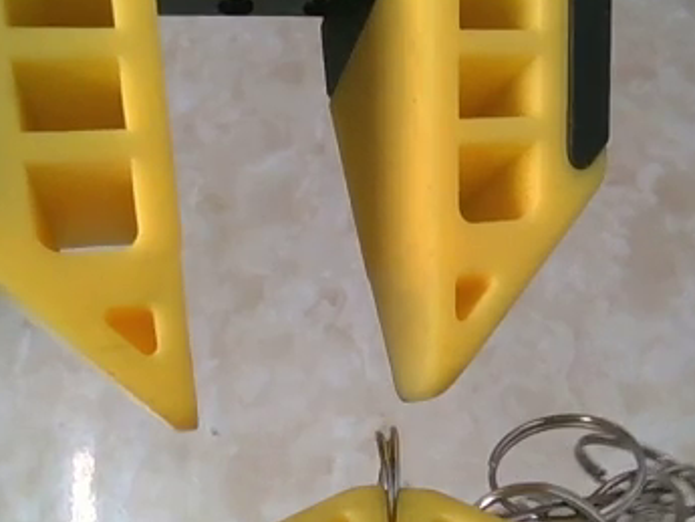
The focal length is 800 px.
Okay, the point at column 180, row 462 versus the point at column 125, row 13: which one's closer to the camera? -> the point at column 125, row 13
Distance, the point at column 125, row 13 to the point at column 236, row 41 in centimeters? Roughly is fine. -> 59 centimeters
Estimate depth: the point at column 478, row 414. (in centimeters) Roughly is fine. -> 46 centimeters
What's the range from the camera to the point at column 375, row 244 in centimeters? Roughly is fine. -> 12 centimeters
